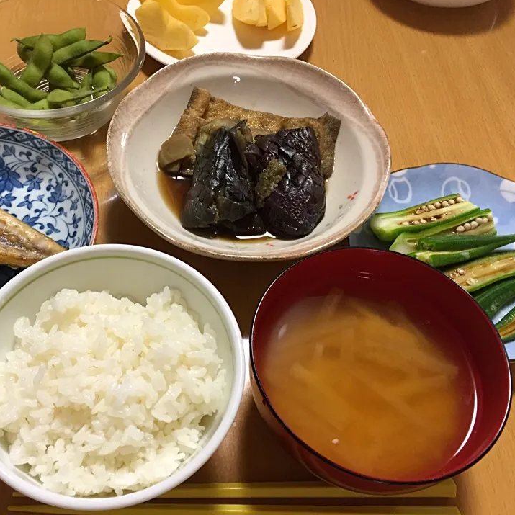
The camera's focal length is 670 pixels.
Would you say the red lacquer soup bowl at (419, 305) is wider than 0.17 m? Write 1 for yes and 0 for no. 0
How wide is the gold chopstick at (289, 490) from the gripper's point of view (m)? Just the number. 0.007
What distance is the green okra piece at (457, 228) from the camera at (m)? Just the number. 0.396
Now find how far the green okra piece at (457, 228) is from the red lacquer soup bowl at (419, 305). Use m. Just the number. 0.094
